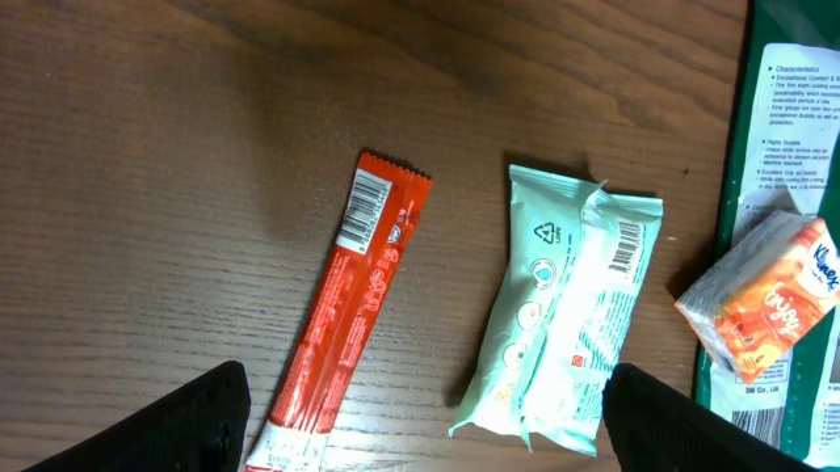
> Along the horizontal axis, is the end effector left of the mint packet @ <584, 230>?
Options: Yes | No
Yes
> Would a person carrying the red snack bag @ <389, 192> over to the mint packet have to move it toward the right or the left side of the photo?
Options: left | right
right
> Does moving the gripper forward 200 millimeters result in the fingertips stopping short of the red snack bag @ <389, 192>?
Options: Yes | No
No
